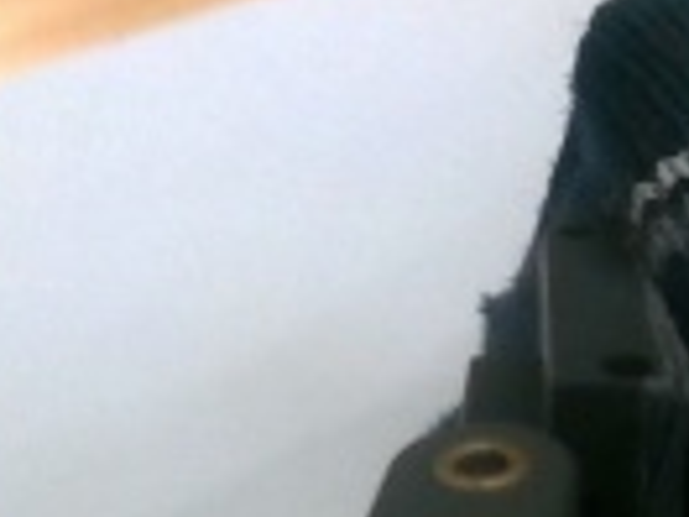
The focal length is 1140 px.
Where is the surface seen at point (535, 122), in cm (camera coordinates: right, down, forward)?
(6.5, -4.6, 38.6)

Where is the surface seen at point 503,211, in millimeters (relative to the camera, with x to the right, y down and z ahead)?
(50, -15, 354)

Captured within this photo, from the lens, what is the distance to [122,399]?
29.8 cm

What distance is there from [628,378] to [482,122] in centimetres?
30.4

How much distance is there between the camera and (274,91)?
39.4 cm

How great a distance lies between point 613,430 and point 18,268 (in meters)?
0.267

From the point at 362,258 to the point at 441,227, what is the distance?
28mm

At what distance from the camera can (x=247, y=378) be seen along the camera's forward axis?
303 millimetres

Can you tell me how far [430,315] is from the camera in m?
0.321

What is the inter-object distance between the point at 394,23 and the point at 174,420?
192mm

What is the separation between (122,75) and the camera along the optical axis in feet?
1.305

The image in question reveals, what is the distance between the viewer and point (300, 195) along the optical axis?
35.7 centimetres

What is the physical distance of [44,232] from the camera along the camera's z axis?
34.2 centimetres

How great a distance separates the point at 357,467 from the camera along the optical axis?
28.3 cm

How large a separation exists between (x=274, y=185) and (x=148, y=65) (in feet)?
0.231

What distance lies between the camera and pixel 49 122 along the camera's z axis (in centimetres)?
37.8

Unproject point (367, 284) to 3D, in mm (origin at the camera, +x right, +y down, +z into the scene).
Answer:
(8, 8, 330)
